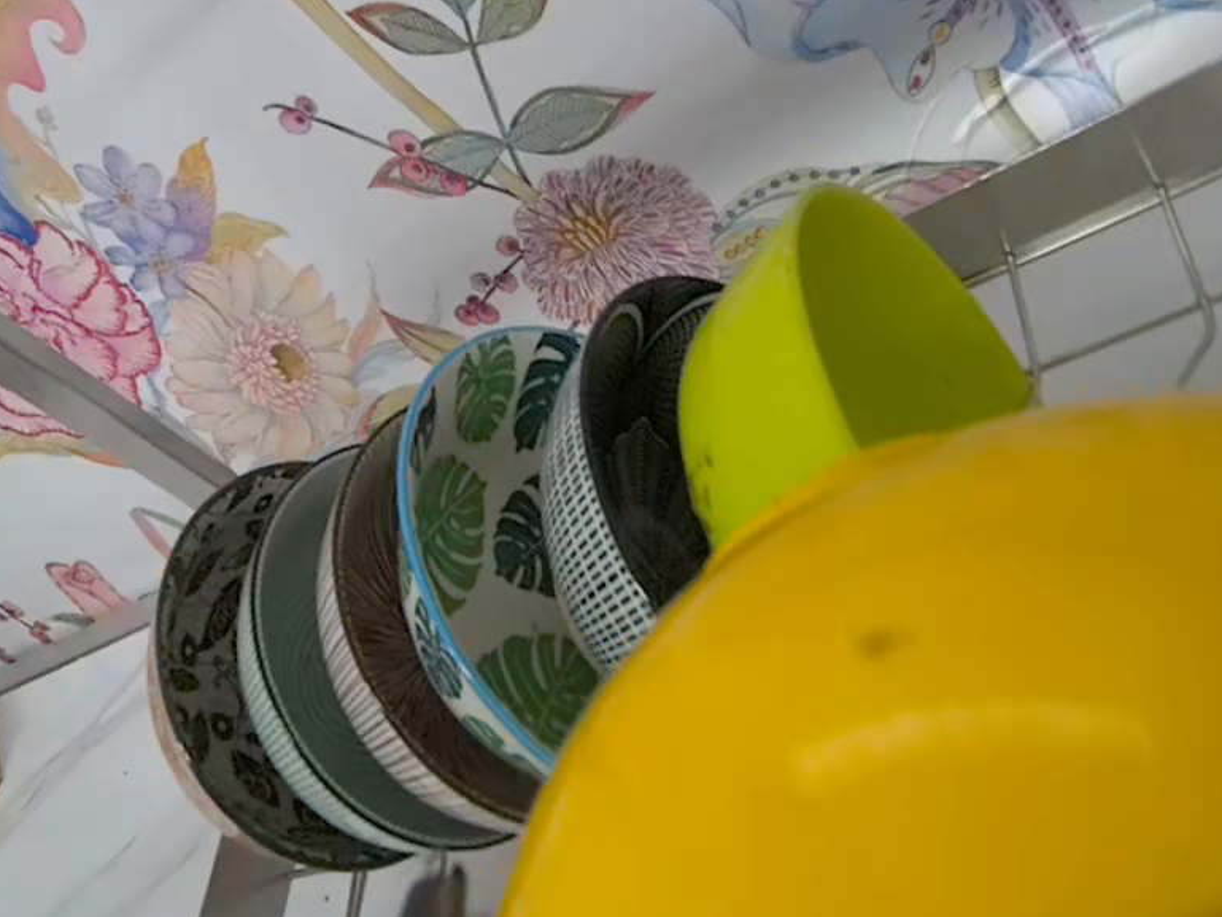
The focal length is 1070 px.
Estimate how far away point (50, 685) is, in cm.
67.6
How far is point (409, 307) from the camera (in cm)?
50.6
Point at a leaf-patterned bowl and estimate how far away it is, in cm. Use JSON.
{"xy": [502, 660], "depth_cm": 24.0}
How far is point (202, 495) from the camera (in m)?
0.395
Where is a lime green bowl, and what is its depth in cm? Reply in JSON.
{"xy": [841, 288], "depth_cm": 21.6}
